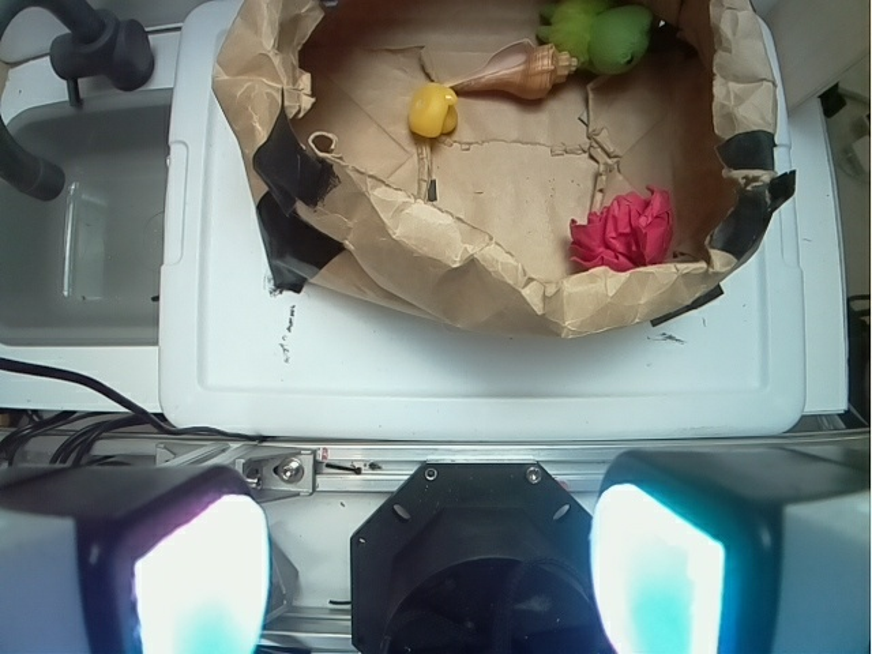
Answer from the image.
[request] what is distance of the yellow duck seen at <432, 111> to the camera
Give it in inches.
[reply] approx. 10.4 inches
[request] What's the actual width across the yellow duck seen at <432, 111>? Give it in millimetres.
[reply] approx. 28 millimetres
